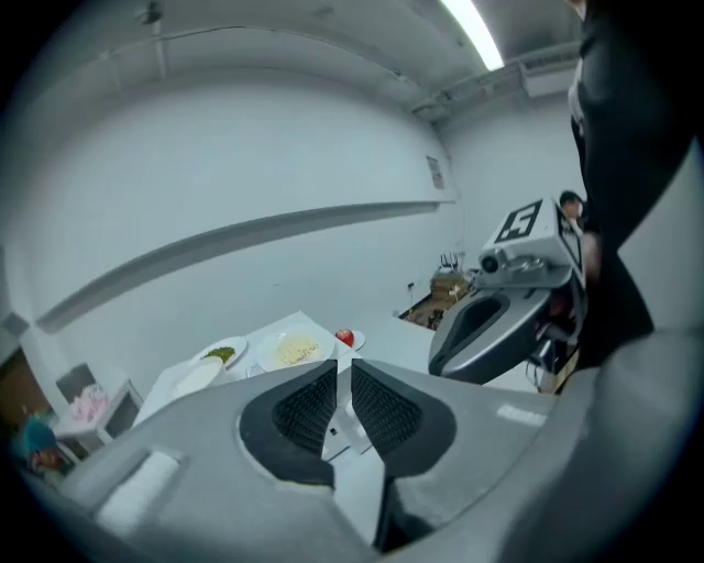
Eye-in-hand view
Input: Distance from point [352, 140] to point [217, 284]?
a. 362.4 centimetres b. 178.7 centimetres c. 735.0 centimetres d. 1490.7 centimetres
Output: b. 178.7 centimetres
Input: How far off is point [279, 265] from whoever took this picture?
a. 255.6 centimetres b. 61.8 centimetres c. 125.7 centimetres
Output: c. 125.7 centimetres
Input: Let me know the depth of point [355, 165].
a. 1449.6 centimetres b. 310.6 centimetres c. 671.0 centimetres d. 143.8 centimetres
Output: d. 143.8 centimetres
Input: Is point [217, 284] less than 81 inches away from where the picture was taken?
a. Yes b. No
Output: a. Yes
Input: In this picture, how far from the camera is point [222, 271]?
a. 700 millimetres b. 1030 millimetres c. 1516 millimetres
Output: b. 1030 millimetres
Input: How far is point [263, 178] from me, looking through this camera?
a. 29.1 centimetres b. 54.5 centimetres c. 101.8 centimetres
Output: c. 101.8 centimetres
